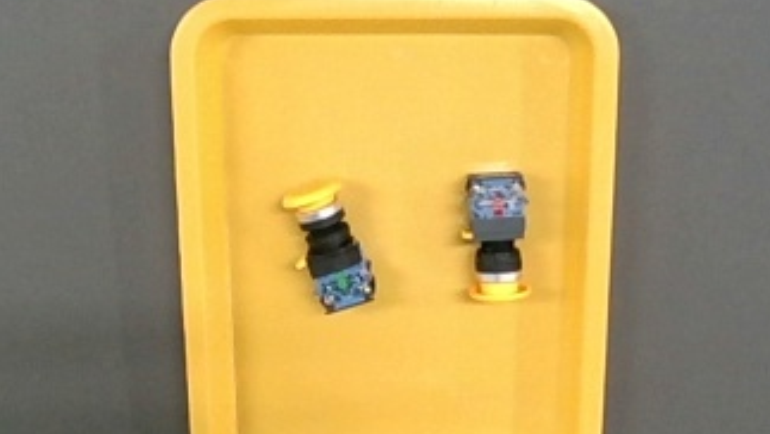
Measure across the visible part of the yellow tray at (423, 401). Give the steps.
True span ~ 26.4 cm
Opposite edges: (182, 255), (609, 255)
Apparent span = 609 - 182 = 427 px
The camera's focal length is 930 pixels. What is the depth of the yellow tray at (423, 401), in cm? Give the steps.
Distance = focal length * true span / apparent span = 930 * 26.4 / 427 = 57.5 cm
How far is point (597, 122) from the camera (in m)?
0.552
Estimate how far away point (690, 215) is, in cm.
58.7
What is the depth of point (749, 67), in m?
0.568
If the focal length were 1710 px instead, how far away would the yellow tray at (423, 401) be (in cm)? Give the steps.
Distance = focal length * true span / apparent span = 1710 * 26.4 / 427 = 105.7 cm
